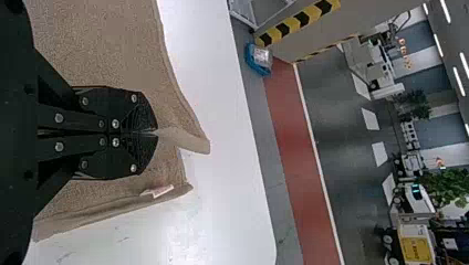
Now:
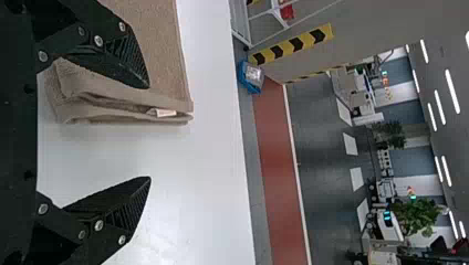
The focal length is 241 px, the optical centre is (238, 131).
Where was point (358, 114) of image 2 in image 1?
[377, 87]
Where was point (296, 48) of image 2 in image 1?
[303, 23]
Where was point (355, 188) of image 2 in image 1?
[379, 163]
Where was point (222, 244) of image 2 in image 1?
[235, 203]
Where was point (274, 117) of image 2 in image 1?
[287, 98]
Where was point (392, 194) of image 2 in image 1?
[419, 167]
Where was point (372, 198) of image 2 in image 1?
[398, 172]
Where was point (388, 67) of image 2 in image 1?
[406, 34]
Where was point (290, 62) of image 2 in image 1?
[298, 38]
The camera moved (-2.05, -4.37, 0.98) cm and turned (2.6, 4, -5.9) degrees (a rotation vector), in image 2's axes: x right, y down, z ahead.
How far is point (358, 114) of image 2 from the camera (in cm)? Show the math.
Same point in image 1: (377, 87)
Lens distortion: small
Without the rotation = (377, 87) rotated by (-2.6, -4, 5.9) degrees = (358, 113)
Parallax in y = 113 − 114 = -1 px, too small to triangulate
Depth by eye ≈ 839.0 cm
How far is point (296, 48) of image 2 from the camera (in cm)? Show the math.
Same point in image 1: (303, 23)
Lens distortion: small
Without the rotation = (303, 23) rotated by (-2.6, -4, 5.9) degrees = (294, 44)
Parallax in y = 44 − 48 = -4 px, too small to triangulate
Depth by eye ≈ 212.9 cm
